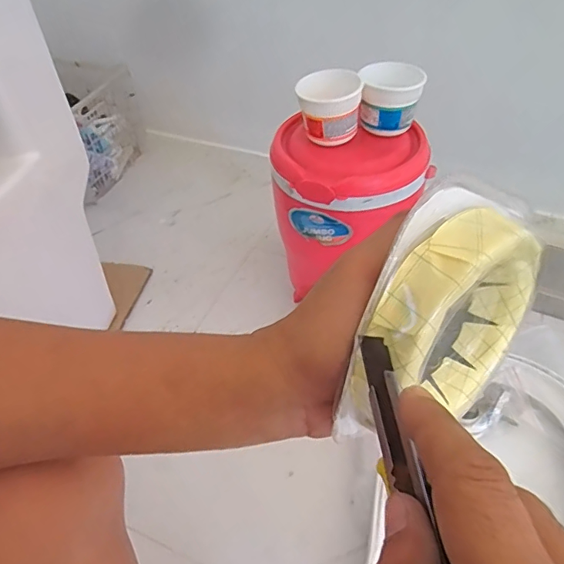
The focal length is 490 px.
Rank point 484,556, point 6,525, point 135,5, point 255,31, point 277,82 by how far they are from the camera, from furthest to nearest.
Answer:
1. point 277,82
2. point 255,31
3. point 135,5
4. point 6,525
5. point 484,556

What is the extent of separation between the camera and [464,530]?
123 mm

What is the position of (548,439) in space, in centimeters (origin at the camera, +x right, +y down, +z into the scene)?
(38.0, 22.5, 70.2)

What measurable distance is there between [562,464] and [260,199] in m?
0.828

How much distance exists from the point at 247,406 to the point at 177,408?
0.034 m

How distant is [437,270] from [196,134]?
140.4 cm

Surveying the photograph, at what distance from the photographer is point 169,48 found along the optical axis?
1.244 m

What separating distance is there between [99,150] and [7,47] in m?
0.611

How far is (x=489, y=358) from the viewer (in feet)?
0.919

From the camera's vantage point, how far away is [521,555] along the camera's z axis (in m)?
0.114

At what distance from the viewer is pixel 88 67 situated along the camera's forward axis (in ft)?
4.126

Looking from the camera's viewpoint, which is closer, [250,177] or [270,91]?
[250,177]

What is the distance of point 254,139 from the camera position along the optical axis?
1563 mm

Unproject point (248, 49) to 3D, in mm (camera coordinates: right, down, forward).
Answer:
(-90, -625, 1322)

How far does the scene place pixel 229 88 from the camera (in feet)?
4.620

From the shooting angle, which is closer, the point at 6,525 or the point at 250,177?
the point at 6,525

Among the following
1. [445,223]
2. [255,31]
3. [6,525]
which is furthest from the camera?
[255,31]

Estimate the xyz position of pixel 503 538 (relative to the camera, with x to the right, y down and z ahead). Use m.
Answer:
(0.053, 0.061, 0.118)

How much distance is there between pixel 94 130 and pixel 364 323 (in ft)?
3.792

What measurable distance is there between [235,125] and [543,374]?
3.651ft

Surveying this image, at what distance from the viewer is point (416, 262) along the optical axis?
208 millimetres

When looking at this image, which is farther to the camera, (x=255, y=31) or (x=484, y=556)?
(x=255, y=31)

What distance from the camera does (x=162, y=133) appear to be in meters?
1.421
